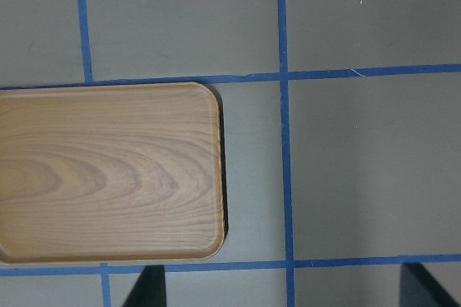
Question: How far forward along the tool axis does the tray at [99, 173] sit relative to the gripper's fingertips?
Answer: 330 millimeters

Question: With respect to the gripper, is the tray at [99, 173] located on the left or on the right?
Answer: left

